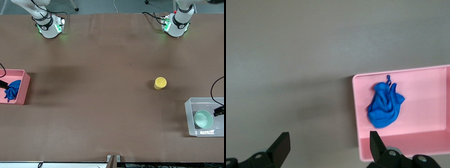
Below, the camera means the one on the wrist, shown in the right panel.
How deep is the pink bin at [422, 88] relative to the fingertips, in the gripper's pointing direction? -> 0.270 meters.
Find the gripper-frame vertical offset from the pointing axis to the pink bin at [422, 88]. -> Up 0.017 meters.
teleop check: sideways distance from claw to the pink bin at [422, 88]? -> Right 0.282 meters.
